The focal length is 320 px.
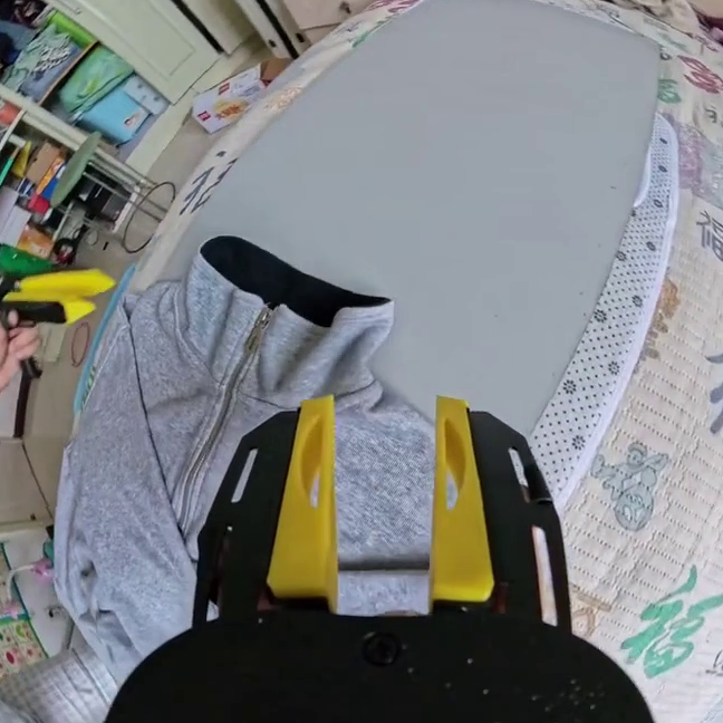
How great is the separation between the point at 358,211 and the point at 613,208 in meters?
0.34

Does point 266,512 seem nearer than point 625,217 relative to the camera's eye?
Yes

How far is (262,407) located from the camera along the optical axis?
0.36 meters

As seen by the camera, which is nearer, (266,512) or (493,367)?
(266,512)

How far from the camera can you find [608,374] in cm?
27.4

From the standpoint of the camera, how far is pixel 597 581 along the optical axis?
0.23 meters

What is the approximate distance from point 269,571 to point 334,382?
28.1 centimetres

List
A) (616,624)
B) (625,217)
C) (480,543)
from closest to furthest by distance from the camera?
1. (480,543)
2. (616,624)
3. (625,217)

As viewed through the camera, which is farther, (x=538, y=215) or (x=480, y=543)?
(x=538, y=215)

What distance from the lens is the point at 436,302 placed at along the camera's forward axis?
0.34 m

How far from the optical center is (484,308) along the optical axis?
1.077 feet

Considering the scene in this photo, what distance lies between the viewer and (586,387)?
27.8 centimetres

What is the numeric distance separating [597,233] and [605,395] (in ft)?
0.65

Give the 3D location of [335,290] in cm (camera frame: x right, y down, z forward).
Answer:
(-3.0, -8.1, 35.9)

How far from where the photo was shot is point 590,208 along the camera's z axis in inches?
12.34

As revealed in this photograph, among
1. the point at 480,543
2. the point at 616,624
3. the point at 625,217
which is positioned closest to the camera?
the point at 480,543

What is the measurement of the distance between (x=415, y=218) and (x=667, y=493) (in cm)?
44.7

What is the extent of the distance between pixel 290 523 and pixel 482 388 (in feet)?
0.92

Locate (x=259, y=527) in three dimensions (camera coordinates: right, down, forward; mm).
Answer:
(-27, 40, 70)

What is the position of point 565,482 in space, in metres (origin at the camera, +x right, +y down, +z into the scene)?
(0.212, 0.120, 0.268)

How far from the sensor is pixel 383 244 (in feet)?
1.25

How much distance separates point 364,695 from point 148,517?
0.50 metres

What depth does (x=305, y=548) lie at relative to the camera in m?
0.07
